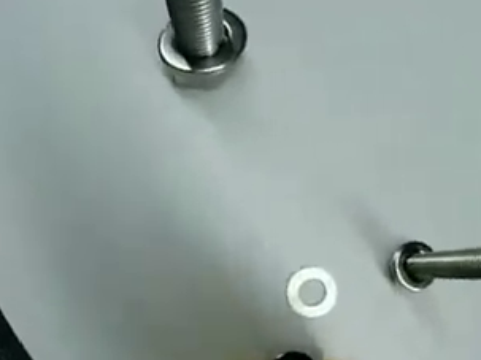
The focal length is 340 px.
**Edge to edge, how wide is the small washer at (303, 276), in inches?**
0.8in.

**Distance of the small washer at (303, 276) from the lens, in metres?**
0.128m.

